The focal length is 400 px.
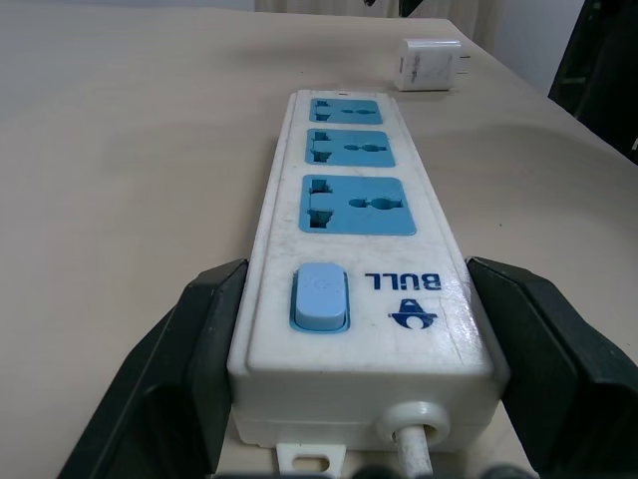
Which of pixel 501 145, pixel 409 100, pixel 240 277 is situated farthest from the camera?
pixel 409 100

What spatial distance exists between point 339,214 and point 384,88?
22.6 centimetres

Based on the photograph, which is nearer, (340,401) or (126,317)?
(340,401)

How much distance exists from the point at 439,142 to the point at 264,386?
0.197m

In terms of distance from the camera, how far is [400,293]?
8.8 cm

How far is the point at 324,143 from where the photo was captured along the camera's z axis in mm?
153

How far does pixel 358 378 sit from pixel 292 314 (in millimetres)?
19

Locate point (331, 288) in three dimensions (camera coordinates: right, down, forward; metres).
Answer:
(0.003, 0.010, 0.084)

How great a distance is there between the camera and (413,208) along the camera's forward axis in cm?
11.9

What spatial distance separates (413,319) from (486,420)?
0.088 feet

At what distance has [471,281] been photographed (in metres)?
0.094

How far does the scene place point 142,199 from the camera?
6.57 inches

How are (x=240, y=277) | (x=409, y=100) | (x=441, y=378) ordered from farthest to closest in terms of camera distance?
(x=409, y=100) > (x=240, y=277) > (x=441, y=378)

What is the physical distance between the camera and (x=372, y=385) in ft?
0.249

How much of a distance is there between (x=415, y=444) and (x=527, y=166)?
0.623 ft

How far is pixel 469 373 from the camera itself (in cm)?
7.3

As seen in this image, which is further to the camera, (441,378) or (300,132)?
(300,132)

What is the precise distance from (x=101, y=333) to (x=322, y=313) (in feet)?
0.242

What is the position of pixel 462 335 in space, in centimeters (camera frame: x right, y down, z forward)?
(2.9, 1.9, 8.0)

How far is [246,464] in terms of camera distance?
0.292 feet

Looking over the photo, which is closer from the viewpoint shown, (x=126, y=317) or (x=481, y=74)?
(x=126, y=317)

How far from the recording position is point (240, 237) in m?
0.152

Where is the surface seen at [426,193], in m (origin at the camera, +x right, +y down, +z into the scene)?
(0.034, -0.015, 0.126)
